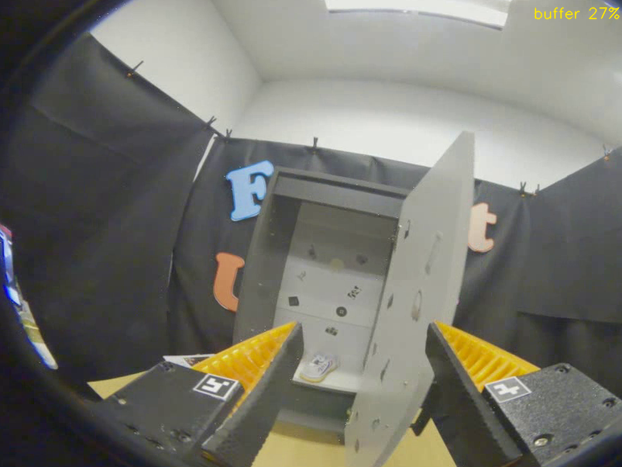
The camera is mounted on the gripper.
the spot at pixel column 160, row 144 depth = 1.03 m
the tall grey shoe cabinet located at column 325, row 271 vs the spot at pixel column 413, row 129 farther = The spot at pixel column 413, row 129
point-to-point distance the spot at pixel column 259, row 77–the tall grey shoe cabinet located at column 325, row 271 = 2.18 m
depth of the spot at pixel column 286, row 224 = 0.83 m
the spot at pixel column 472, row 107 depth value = 1.39 m
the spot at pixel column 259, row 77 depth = 1.94 m
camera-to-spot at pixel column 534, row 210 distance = 0.90 m
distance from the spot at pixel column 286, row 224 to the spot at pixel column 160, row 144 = 0.86 m
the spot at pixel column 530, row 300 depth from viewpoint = 0.76 m
